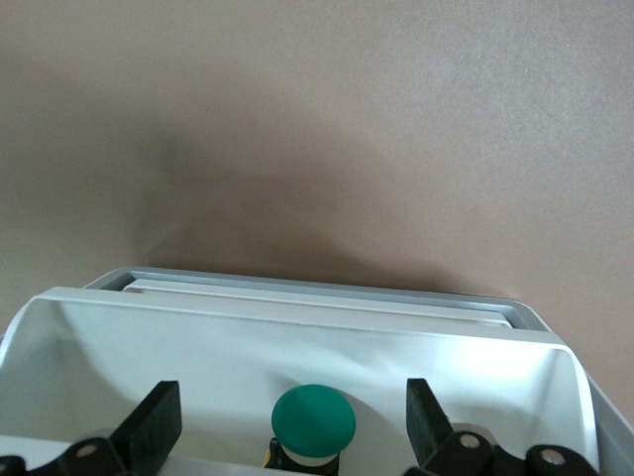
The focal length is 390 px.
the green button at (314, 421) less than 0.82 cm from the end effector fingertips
No
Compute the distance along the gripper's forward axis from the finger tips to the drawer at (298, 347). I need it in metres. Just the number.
0.016
